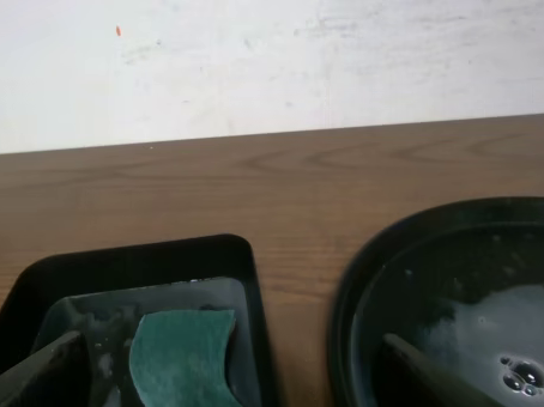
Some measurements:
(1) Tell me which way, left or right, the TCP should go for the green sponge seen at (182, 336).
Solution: Left.
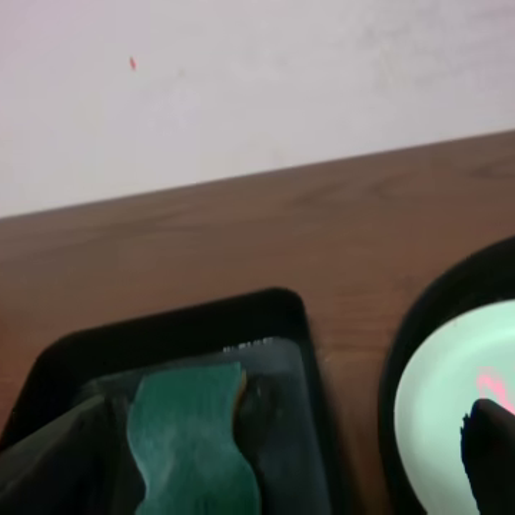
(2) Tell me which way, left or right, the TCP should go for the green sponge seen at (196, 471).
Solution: Left.
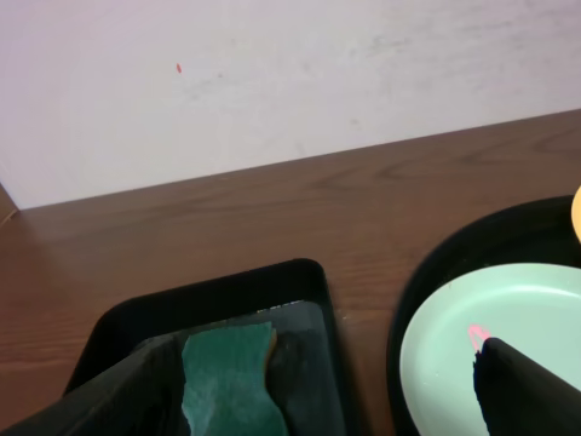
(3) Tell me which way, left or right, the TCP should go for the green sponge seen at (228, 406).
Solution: Left.
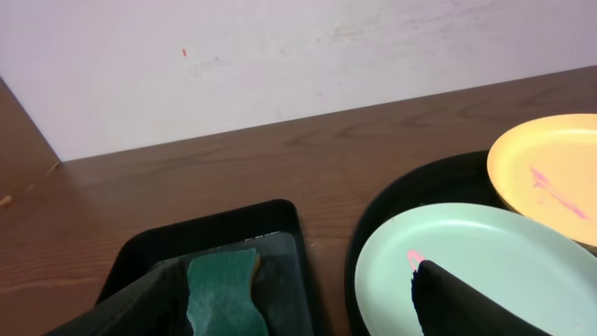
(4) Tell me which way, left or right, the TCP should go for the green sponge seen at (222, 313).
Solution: Left.
